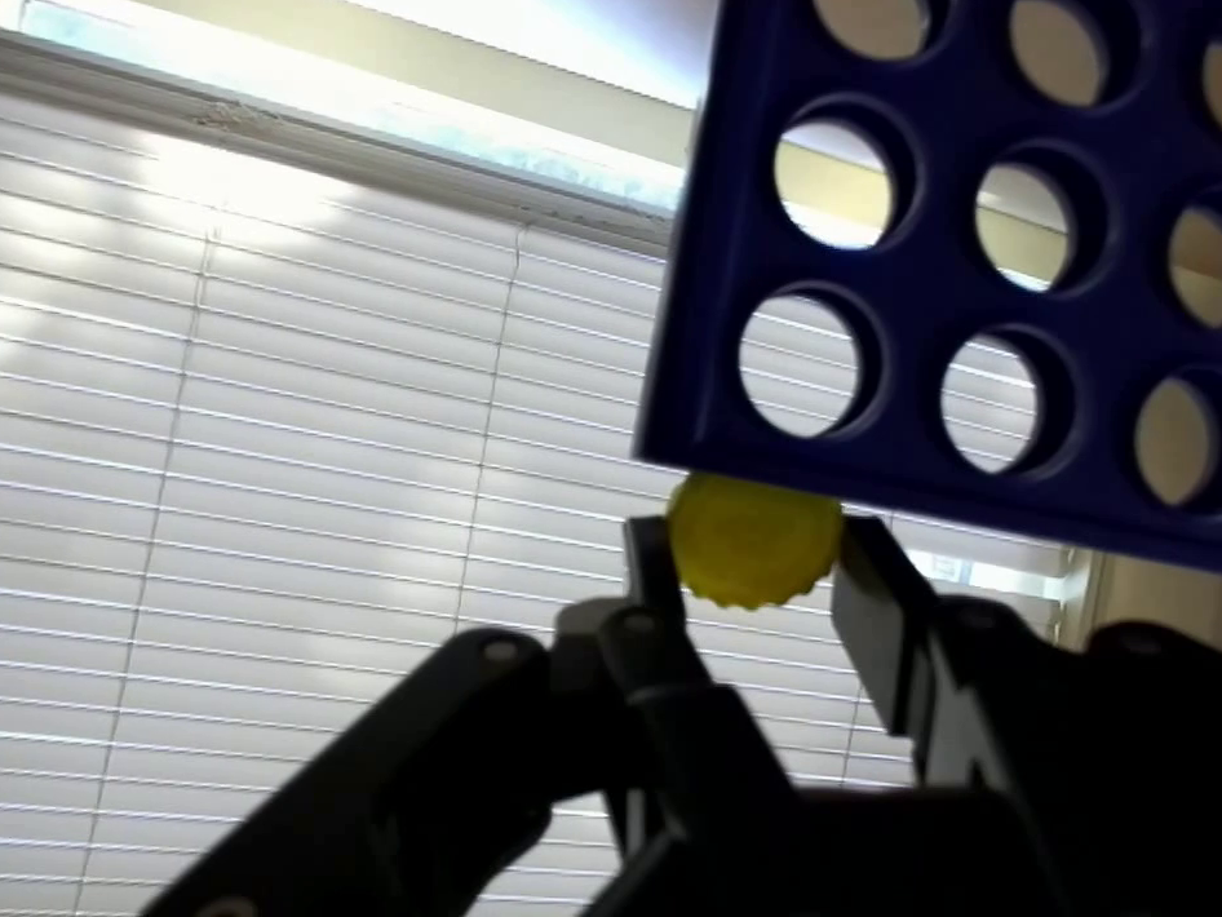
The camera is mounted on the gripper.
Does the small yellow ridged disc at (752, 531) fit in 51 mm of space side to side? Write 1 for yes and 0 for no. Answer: 1
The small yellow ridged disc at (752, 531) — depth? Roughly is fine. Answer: 0.16 m
